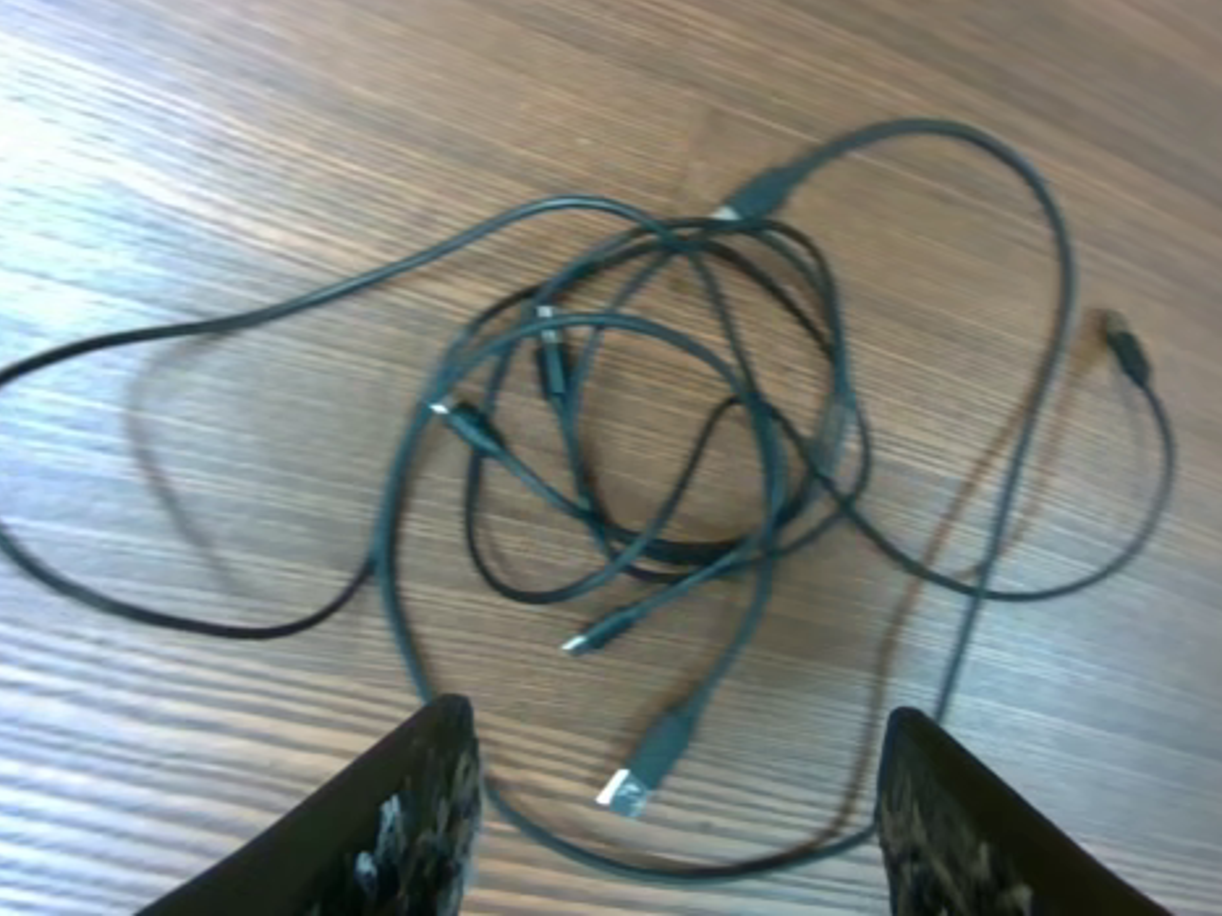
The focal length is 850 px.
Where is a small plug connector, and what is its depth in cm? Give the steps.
Position in the image: (668, 736)
Opposite edges: (613, 811), (689, 707)
Span in pixels = sqrt((689 - 613)^2 + (811 - 707)^2) = 129 px
Physical span ≈ 4.2 cm
Depth = focal length * physical span / span in pixels = 850 * 4.2 / 129 = 27.7 cm
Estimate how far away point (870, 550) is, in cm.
31.9
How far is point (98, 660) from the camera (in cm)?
24.2
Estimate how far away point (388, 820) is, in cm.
6.8
